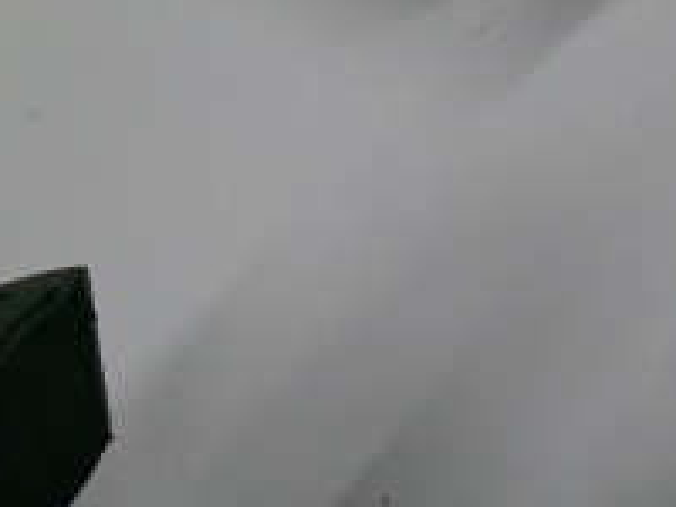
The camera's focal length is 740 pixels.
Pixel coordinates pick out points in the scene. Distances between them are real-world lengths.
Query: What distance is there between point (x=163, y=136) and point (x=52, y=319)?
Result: ~4.0 inches
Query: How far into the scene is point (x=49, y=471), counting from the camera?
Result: ~3.2 inches
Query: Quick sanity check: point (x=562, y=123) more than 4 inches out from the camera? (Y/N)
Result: Y
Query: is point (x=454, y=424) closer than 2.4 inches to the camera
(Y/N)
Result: N
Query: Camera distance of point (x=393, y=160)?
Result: ~6.4 inches
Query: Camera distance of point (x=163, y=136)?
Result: ~7.1 inches
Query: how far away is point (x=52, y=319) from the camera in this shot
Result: ~3.3 inches
